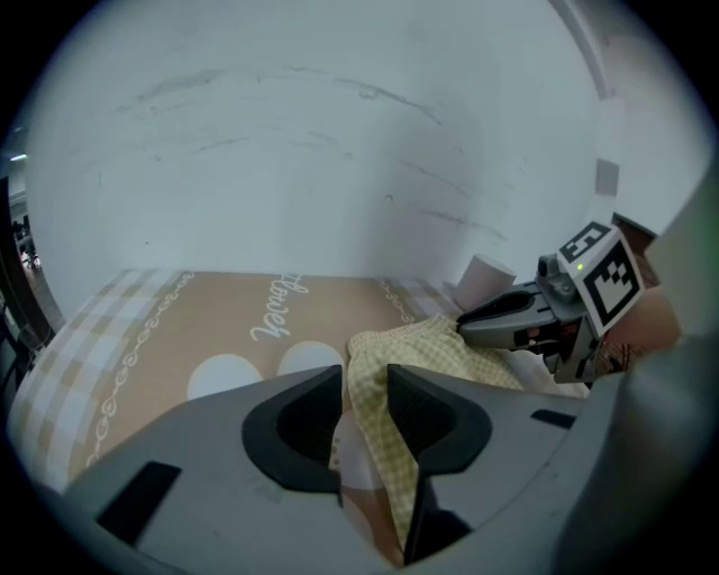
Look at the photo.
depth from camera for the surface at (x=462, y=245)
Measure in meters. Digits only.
0.321
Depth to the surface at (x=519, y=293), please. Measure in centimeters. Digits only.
15.5
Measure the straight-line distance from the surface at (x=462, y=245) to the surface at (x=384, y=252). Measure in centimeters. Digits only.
17.8
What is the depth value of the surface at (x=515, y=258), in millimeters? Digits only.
408
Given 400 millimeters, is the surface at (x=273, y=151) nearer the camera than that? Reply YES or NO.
YES
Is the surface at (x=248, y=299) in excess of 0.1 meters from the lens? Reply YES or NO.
YES
